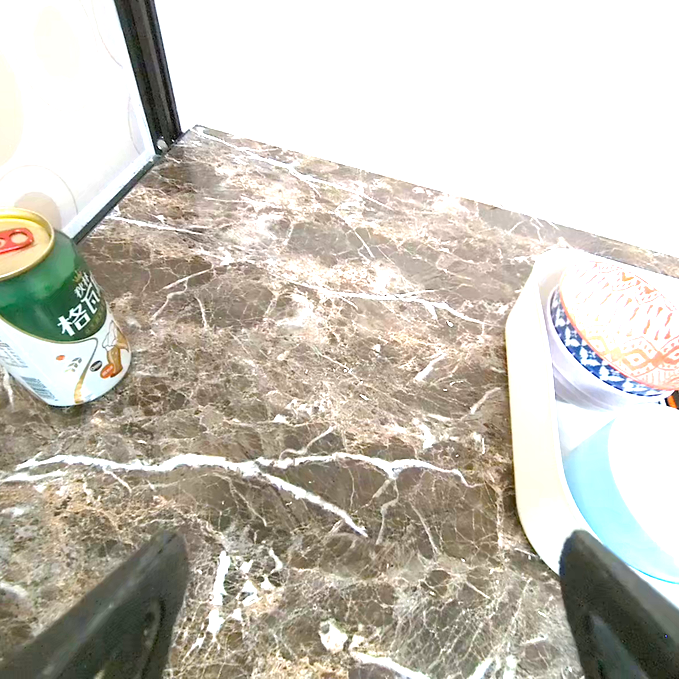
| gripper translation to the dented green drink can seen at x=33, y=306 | Left 18 centimetres, then up 1 centimetre, then forward 13 centimetres. |
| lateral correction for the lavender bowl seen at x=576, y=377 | Right. |
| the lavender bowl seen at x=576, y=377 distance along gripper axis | 18 centimetres. |
